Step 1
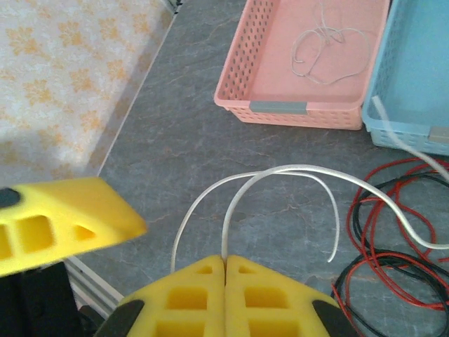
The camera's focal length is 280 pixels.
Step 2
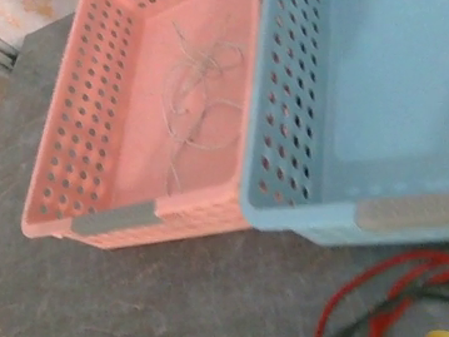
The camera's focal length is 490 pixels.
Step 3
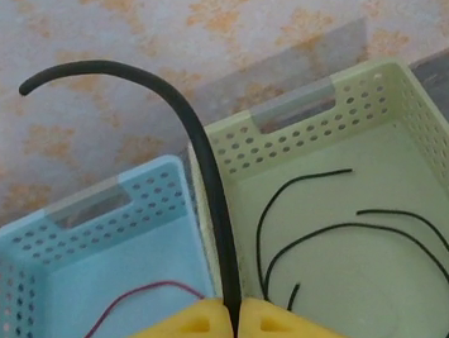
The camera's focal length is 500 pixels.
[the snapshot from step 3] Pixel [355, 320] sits 40.3 centimeters from the camera.
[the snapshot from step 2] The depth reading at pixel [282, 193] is 29.0 centimeters.
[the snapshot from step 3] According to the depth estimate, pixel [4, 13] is 40.4 centimeters from the camera.
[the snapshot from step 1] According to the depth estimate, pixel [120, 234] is 8.5 centimeters from the camera.
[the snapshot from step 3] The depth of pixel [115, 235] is 51.9 centimeters.
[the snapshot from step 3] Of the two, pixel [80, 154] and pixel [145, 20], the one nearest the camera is pixel [145, 20].
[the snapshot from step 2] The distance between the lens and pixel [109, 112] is 47.9 centimeters.
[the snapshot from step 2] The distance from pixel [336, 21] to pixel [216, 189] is 18.9 centimeters.
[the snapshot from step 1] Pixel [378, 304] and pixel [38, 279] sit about 32.7 centimeters from each other.
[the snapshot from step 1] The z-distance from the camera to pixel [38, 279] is 13.6 centimeters.
